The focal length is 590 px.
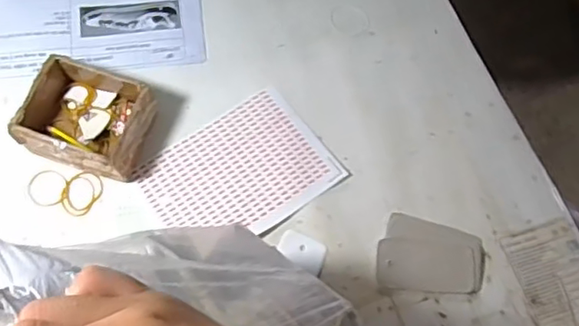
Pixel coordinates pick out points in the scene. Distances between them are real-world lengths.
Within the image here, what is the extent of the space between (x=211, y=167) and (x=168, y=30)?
197 mm

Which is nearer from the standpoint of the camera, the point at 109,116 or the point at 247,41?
the point at 109,116

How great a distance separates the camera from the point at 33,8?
0.736 meters

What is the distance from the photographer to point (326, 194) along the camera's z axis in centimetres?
66.2

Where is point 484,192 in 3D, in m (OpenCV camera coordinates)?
(0.224, 0.034, 0.672)

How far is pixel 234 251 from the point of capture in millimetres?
425

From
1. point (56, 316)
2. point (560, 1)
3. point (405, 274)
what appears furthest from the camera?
point (560, 1)

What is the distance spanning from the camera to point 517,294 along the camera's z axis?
628mm

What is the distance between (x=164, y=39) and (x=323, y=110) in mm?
221

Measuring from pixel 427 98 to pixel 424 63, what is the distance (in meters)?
0.053

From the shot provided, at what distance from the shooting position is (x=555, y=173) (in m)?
1.675

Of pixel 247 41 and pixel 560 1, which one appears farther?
pixel 560 1

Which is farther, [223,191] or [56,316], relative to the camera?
[223,191]

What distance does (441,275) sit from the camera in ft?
2.067

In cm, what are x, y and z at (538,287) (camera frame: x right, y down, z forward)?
(26.9, 13.4, 63.1)

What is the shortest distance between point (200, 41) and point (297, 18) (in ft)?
0.423

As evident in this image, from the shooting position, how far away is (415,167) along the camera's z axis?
679 mm

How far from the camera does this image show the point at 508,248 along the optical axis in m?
0.652

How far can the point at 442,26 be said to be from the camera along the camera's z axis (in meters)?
0.770

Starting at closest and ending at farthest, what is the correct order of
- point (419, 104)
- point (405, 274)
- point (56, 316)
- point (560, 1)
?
point (56, 316), point (405, 274), point (419, 104), point (560, 1)

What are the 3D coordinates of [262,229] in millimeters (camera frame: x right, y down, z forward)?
(-30, 73, 641)

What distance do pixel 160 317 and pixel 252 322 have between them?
0.113 m

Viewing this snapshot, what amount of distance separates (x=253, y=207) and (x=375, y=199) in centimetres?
13.8
